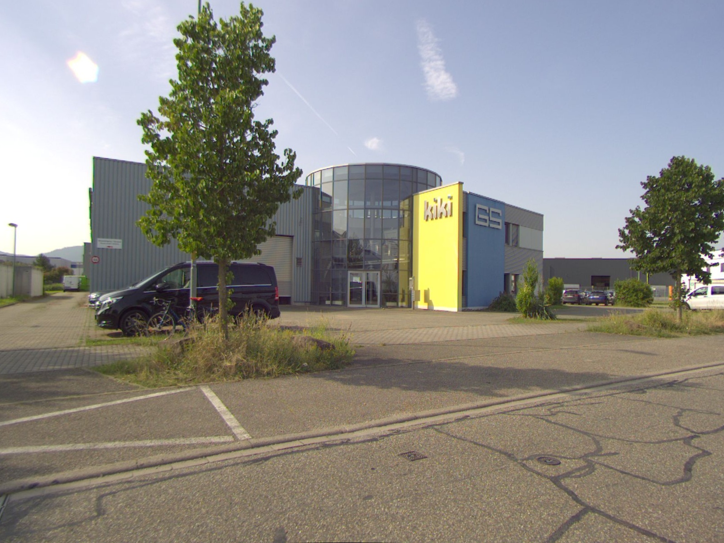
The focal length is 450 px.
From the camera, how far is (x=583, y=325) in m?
14.4

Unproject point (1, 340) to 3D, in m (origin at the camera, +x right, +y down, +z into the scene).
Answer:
(-8.01, 1.48, 9.66)

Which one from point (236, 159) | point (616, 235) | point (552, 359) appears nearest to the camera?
point (236, 159)

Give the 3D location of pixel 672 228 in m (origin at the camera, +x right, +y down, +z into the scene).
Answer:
(9.96, -1.33, 14.61)

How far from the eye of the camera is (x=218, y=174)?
23.3 feet

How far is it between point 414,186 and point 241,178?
77.2 ft

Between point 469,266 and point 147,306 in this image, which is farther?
point 469,266

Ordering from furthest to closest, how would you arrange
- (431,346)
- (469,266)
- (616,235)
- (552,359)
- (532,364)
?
1. (469,266)
2. (616,235)
3. (431,346)
4. (552,359)
5. (532,364)

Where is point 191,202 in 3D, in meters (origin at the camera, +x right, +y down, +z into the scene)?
(-2.55, -0.99, 6.58)

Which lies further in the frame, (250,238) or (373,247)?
(373,247)

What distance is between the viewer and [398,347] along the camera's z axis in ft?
31.6

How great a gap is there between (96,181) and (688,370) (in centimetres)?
2644

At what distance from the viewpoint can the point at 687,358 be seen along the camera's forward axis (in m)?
9.22

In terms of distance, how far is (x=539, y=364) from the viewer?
26.8 ft

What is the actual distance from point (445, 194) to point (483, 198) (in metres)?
3.50

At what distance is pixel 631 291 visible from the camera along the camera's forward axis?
44.9 meters

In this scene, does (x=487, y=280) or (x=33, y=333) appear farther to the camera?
(x=487, y=280)

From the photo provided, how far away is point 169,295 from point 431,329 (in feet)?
23.6

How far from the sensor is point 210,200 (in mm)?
7115

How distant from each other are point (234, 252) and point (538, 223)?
1253 inches

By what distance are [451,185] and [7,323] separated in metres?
21.1

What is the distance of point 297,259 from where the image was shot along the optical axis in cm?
3003

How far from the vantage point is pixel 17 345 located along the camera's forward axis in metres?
8.84
